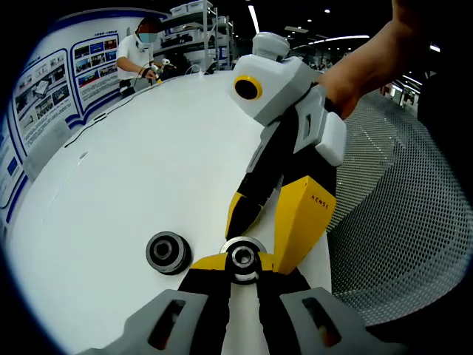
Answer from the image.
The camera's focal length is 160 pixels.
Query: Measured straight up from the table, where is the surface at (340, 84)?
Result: 139 mm
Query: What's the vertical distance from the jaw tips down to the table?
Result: 27 mm
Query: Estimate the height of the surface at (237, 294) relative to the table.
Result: 0 mm
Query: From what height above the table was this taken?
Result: 151 mm
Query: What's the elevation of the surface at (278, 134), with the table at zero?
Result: 79 mm
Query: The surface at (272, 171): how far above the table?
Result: 49 mm
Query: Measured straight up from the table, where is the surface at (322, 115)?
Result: 120 mm
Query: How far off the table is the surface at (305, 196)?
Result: 95 mm
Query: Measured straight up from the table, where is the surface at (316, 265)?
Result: 0 mm
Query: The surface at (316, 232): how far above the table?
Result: 81 mm
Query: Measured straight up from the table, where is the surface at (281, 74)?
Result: 138 mm
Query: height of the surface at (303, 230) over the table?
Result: 84 mm
